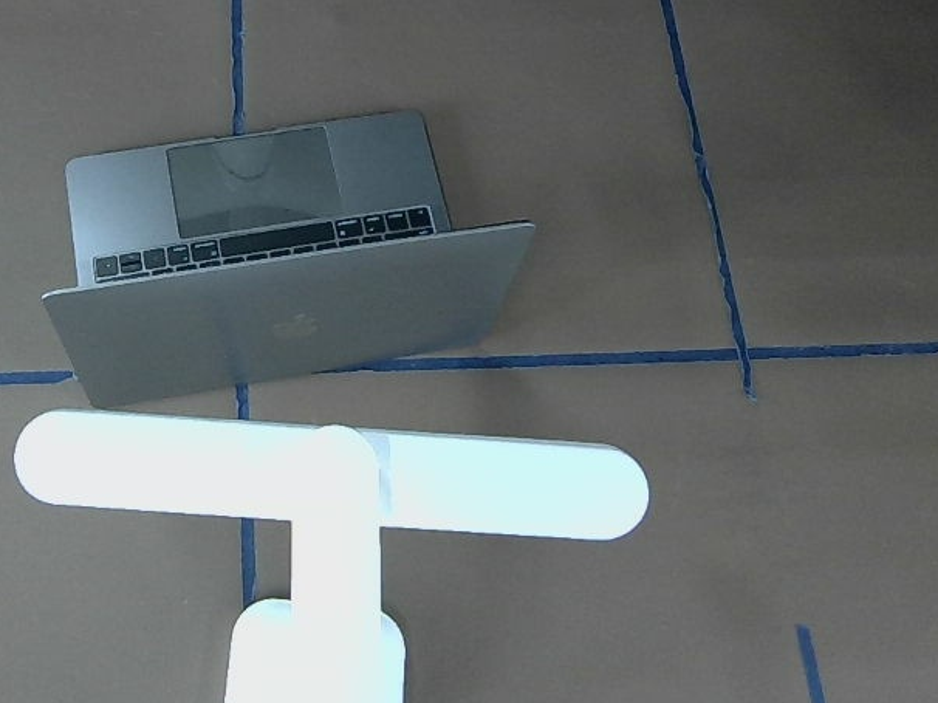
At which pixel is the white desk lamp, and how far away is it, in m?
(313, 677), 0.423 m
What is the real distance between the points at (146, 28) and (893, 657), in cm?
77.6
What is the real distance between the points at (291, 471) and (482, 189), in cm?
49.3
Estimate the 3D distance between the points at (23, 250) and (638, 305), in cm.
50.5
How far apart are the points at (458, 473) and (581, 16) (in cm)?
63.7
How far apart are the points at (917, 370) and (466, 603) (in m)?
0.41
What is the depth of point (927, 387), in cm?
85.0
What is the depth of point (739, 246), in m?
0.89
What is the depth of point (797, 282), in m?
0.89
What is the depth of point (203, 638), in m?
0.76
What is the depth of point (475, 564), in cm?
78.2
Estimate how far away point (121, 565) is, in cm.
77.5
